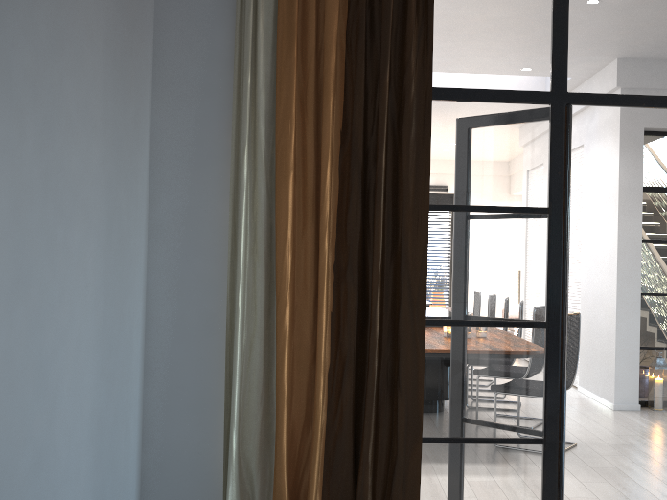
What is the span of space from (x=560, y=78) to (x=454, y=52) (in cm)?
49

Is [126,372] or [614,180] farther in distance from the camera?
[614,180]

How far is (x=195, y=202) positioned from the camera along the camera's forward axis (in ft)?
11.7

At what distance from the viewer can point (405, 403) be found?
132 inches

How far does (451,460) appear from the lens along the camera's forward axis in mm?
3761

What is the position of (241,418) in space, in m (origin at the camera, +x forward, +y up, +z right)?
(3.47, -0.68, -0.37)

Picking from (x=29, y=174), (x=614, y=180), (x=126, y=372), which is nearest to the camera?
(x=29, y=174)

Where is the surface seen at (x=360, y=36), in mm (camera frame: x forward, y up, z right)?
(3465, 870, 113)

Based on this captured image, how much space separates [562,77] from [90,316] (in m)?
2.28

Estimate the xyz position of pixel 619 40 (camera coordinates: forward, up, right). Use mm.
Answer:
(3776, 951, 1298)

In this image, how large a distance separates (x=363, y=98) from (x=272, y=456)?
1512mm

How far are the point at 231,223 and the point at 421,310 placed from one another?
851mm

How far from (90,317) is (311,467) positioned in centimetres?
111

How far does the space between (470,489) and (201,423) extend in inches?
48.1

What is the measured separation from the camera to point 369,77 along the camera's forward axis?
3505 millimetres

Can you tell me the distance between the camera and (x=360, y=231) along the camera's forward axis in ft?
11.3

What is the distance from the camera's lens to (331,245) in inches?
137

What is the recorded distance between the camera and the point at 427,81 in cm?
341

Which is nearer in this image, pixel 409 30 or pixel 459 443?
pixel 409 30

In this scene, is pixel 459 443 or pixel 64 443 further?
pixel 459 443

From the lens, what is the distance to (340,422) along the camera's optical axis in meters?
3.44

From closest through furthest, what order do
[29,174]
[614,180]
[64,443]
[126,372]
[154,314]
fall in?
[29,174]
[64,443]
[126,372]
[154,314]
[614,180]

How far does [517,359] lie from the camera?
3.76 metres
